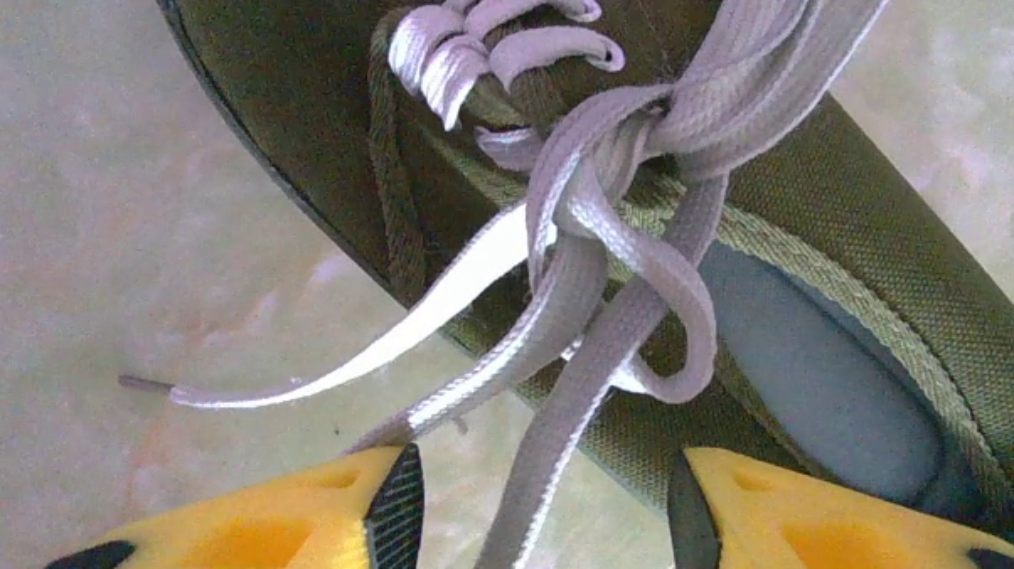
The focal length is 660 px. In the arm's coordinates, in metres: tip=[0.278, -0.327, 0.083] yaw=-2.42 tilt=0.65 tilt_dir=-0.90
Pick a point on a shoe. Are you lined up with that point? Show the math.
Shoe: pixel (878, 371)
Spot straight below the gripper: (546, 438)
Gap right in the image ≈ 0.071 m
Gap up in the image ≈ 0.008 m
Image right, in the arm's axes = (cos(yaw), sin(yaw)) = (cos(-2.42), sin(-2.42)) = (-0.751, -0.661)
Image up, in the arm's axes = (-sin(yaw), cos(yaw)) = (0.661, -0.751)
Move = gap right * image right + gap up * image up = 0.071 * (-0.751, -0.661) + 0.008 * (0.661, -0.751) = (-0.048, -0.053) m
Goal = tip + move = (0.278, -0.327) + (-0.048, -0.053) = (0.230, -0.380) m
Length of the move = sqrt((-0.048)^2 + (-0.053)^2) = 0.072 m
Lined up (within 0.02 m)? 0.072 >= 0.02, so no
